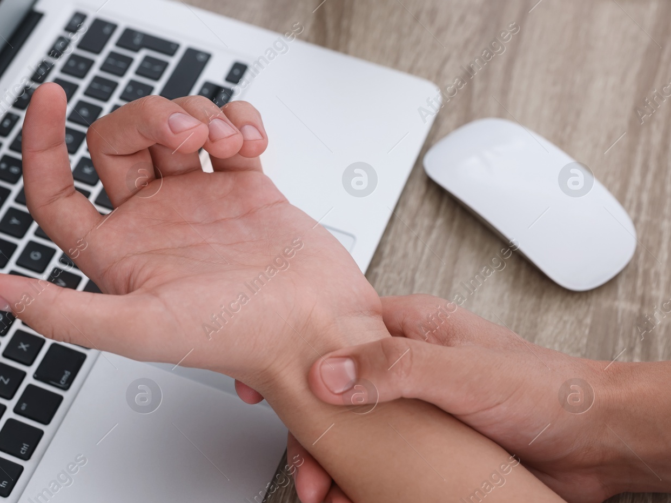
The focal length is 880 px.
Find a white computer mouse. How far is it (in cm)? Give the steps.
Pixel: (536, 200)
Edge pixels: (446, 135), (624, 265)
Size in pixels = sqrt((624 - 446)^2 + (265 - 135)^2) = 220 px
True size ≈ 10.3 cm
Distance from the camera = focal length * true size / size in pixels = 880 * 10.3 / 220 = 41.2 cm
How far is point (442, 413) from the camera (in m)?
0.359
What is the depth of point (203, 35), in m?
0.454
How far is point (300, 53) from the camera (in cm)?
45.1
